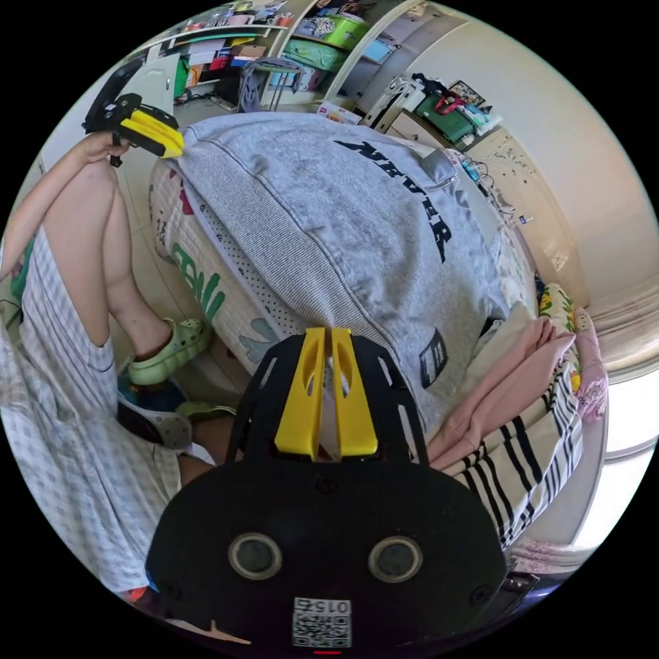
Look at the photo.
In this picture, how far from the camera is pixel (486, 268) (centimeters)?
50.9 cm
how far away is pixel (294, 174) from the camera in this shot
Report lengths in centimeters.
23.5 cm
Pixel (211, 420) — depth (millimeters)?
476 mm
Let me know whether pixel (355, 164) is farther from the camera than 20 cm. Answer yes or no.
Yes
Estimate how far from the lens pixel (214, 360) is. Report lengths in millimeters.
689 mm
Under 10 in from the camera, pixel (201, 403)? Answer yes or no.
No
